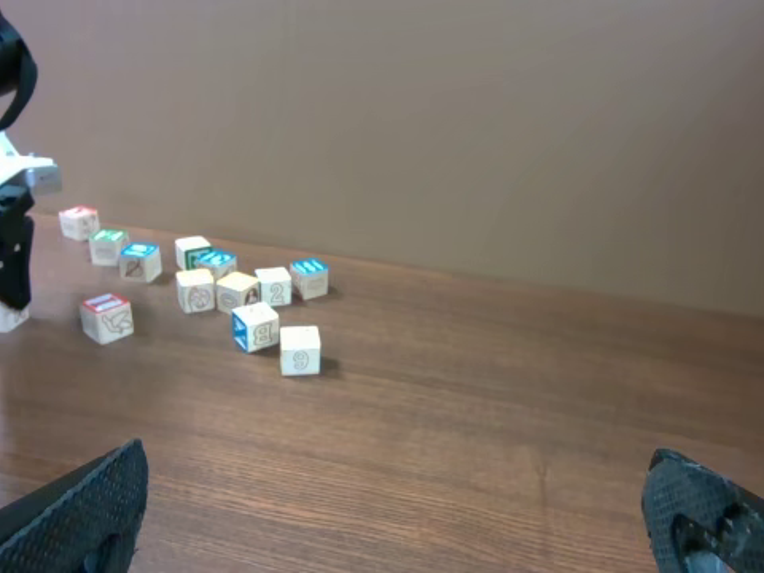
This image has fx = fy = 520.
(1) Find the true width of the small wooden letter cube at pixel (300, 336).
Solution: approx. 3.1 centimeters
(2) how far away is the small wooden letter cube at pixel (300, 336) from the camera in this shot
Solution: approx. 41.7 centimeters
